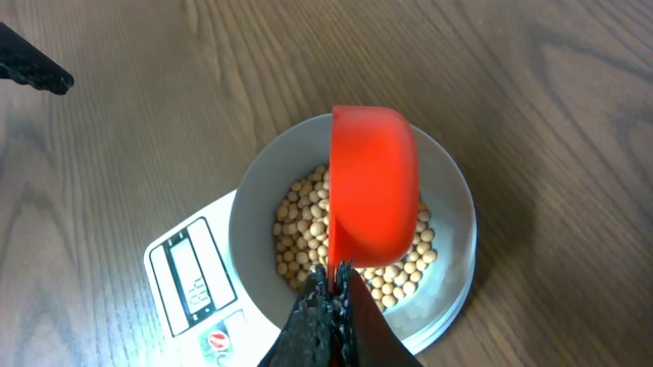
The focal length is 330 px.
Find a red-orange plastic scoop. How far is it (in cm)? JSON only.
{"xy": [374, 179], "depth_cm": 10.6}
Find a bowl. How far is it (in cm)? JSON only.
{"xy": [420, 316], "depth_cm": 15.1}
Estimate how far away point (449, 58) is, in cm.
27.7
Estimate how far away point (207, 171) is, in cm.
28.4
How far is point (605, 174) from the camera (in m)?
0.223
